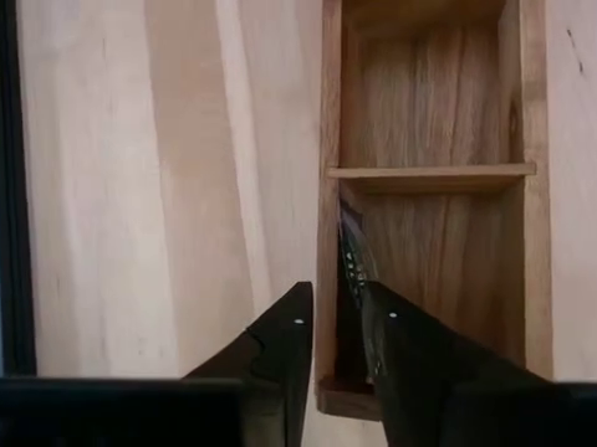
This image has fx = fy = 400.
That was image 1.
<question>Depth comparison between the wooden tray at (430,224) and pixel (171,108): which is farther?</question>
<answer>Pixel (171,108)</answer>
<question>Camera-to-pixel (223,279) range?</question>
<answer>21.4cm</answer>
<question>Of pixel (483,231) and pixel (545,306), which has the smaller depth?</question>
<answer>Pixel (545,306)</answer>
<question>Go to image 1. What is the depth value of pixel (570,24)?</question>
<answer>17.8cm</answer>
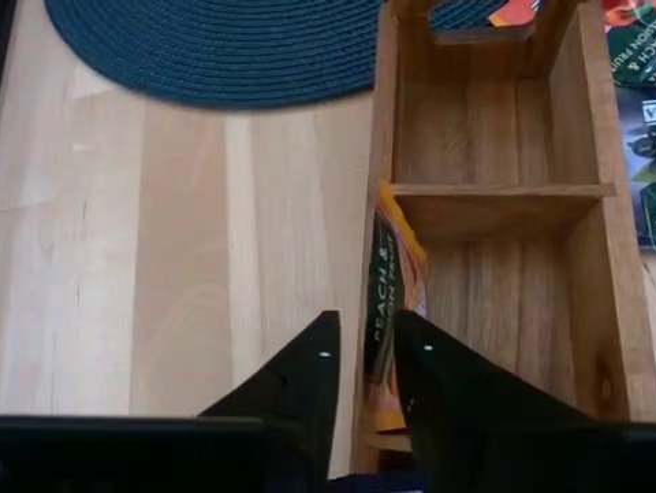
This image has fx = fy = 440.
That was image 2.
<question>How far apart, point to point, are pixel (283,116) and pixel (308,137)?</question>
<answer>1.9cm</answer>
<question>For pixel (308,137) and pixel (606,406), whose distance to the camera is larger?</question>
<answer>Pixel (308,137)</answer>
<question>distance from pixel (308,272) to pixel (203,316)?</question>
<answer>5.0cm</answer>
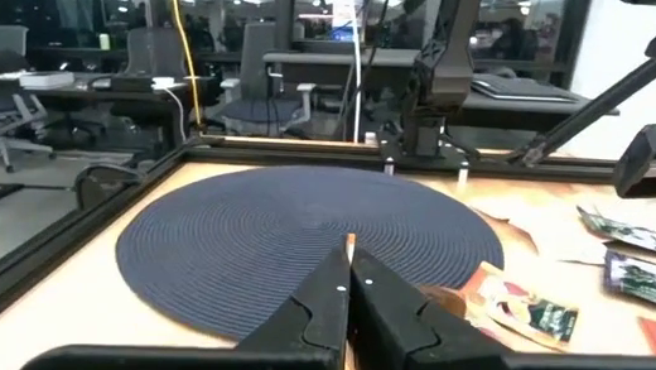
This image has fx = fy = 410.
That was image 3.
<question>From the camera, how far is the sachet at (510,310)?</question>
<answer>30.6cm</answer>
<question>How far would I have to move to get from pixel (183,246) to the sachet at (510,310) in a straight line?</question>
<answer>27.9cm</answer>
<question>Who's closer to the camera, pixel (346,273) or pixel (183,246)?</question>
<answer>Pixel (346,273)</answer>
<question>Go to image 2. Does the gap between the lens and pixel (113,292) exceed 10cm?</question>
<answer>Yes</answer>
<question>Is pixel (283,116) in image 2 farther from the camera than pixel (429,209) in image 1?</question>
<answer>Yes</answer>
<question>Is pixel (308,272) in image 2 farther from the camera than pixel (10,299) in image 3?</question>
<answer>No</answer>
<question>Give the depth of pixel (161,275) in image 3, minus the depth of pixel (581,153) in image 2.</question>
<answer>17.8cm</answer>
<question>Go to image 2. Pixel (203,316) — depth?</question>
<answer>19.6cm</answer>
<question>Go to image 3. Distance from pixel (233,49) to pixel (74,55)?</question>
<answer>128.9cm</answer>
